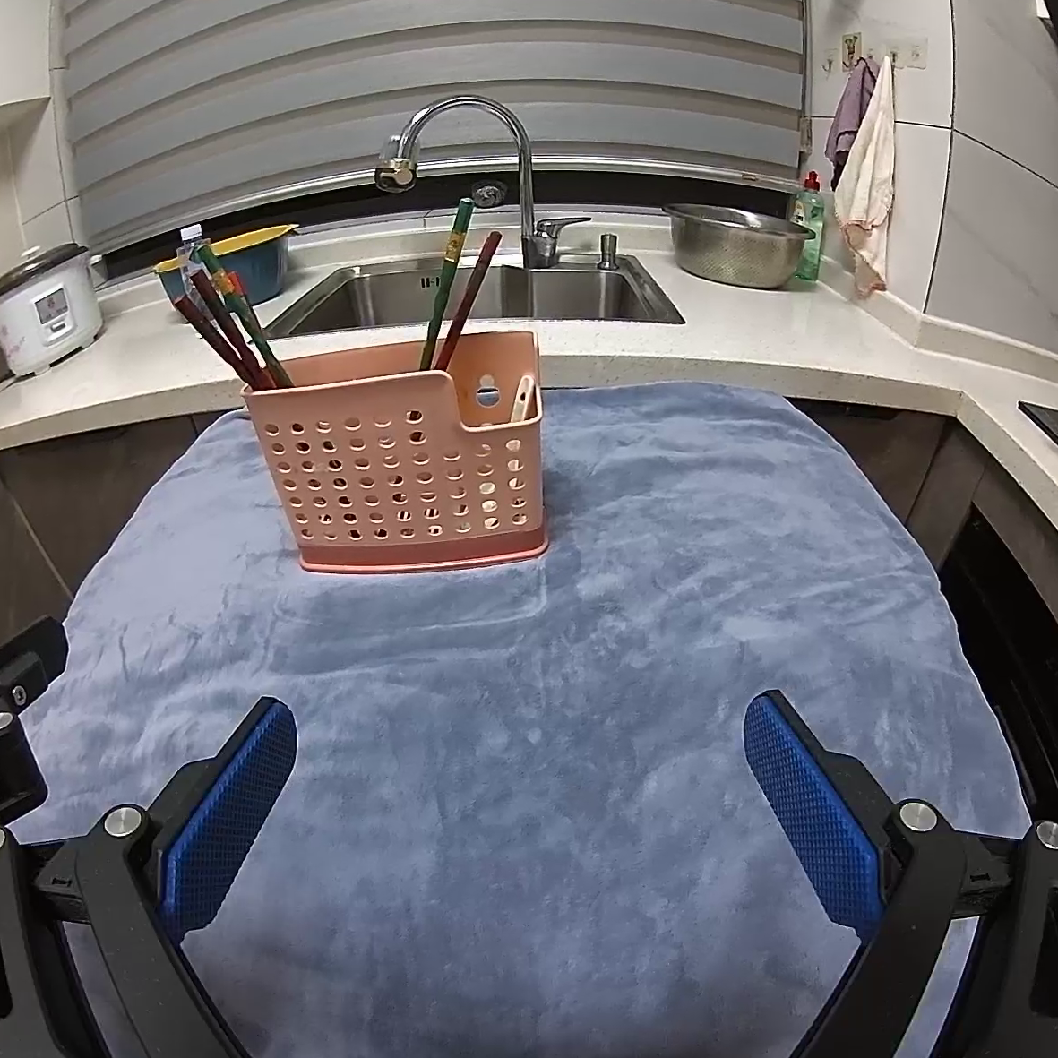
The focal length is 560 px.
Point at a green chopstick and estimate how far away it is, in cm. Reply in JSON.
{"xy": [466, 206], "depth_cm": 26.8}
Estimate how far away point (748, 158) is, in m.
0.864
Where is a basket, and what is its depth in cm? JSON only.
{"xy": [396, 468], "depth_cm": 33.4}
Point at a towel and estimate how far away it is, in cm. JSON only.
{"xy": [864, 193], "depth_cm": 60.0}
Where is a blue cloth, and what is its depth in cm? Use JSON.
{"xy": [520, 877], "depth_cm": 22.4}
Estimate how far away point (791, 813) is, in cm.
8.1
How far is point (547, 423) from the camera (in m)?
0.524
